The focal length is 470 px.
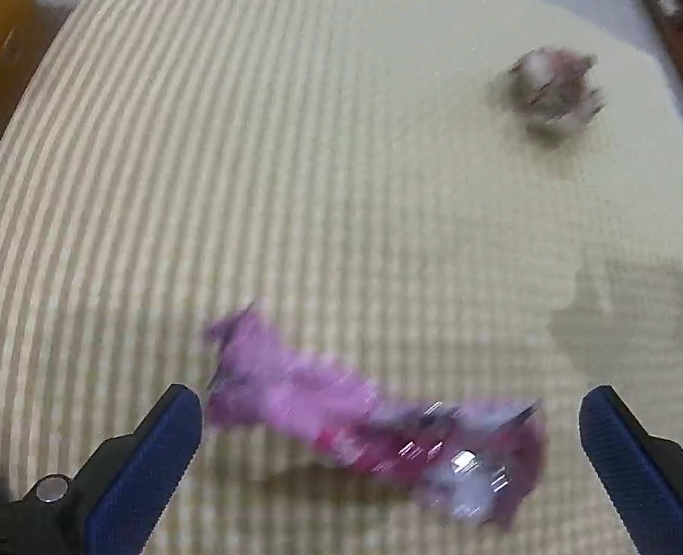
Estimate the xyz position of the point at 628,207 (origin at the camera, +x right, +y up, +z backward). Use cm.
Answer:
(20.5, 5.0, -28.9)

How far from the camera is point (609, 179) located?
293mm

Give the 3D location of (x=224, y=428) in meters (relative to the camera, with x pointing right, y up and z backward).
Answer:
(-0.048, -0.061, -0.180)

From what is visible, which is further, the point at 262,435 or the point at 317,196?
the point at 317,196

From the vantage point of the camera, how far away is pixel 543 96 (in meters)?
0.27

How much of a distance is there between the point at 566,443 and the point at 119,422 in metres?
0.21

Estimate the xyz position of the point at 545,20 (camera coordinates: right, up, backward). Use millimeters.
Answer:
(178, 232, -348)

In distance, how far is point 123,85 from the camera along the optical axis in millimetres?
218

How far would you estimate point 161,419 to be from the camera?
9.1cm

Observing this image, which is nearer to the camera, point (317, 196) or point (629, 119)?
point (317, 196)

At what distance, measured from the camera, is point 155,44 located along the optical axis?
23.3 centimetres

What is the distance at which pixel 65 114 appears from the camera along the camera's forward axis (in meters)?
0.20

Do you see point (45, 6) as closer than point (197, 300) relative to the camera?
No

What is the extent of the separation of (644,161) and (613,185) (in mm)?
61

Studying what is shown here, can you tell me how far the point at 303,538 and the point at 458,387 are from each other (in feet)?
0.32

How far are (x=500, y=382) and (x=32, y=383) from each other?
0.21 meters

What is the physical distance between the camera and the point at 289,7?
0.884ft

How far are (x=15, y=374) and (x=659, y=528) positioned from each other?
219mm

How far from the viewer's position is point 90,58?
0.22 m

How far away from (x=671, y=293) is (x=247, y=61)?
319 millimetres

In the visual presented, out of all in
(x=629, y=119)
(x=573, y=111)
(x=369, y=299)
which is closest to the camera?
(x=369, y=299)

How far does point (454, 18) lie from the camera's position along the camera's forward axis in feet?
1.01

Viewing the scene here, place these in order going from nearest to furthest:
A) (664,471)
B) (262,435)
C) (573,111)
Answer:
(664,471)
(262,435)
(573,111)
